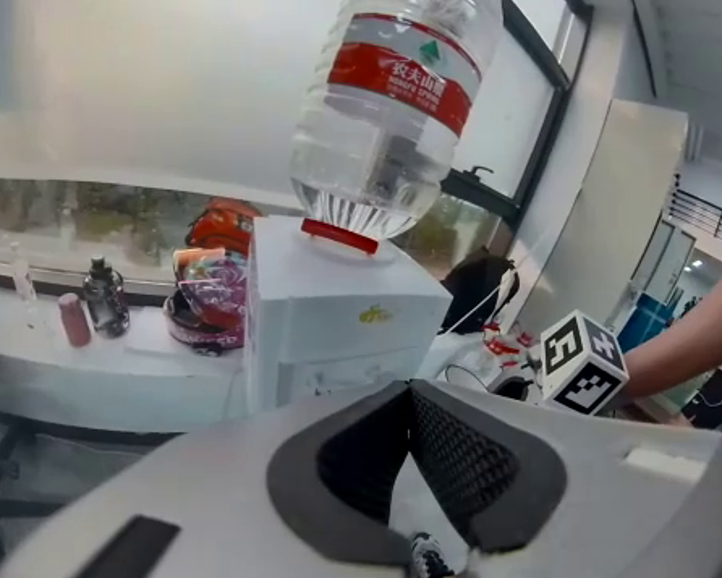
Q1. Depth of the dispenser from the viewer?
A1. about 0.314 m

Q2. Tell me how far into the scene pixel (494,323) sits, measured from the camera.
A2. about 1.160 m

